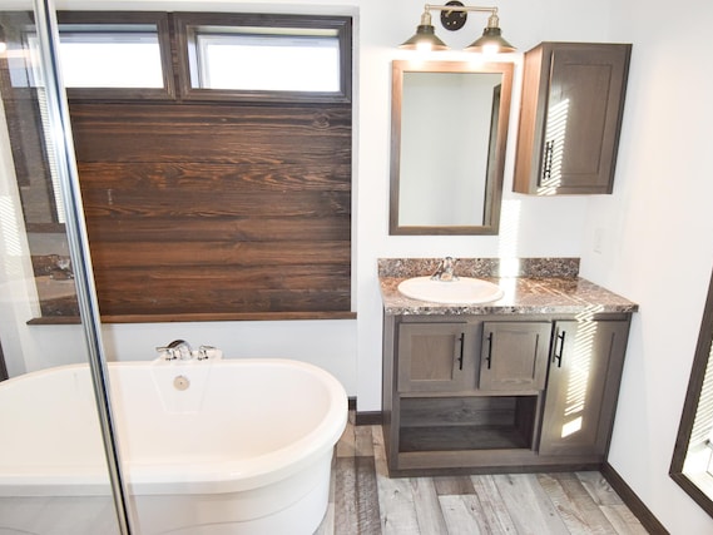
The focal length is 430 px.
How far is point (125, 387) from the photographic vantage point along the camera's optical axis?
2.25 m

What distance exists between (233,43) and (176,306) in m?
1.50

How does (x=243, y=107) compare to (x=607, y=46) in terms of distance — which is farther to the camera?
(x=243, y=107)

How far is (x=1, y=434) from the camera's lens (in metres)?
1.86

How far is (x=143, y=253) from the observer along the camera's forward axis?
2508 millimetres

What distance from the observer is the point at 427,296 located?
221 cm

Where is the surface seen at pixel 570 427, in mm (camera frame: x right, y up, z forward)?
(1054, -788, 2090)

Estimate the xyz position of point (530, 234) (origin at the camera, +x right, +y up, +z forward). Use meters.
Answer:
(0.97, 0.18, 2.37)

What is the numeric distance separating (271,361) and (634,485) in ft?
5.96

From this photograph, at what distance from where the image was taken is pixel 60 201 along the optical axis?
1329mm

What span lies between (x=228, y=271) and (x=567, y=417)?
6.46 feet

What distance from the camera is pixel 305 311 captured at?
2.64m

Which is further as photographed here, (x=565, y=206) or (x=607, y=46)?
(x=565, y=206)

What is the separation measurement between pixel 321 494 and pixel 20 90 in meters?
1.93

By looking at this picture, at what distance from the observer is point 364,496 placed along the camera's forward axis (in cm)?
205

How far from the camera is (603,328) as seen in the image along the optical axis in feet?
6.45

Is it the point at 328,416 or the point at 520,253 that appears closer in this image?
the point at 328,416

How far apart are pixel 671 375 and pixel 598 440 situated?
584mm

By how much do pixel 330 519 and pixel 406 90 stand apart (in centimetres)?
206

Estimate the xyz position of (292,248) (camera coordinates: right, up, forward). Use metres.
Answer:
(-0.37, 0.11, 2.54)

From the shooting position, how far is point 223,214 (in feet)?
8.11
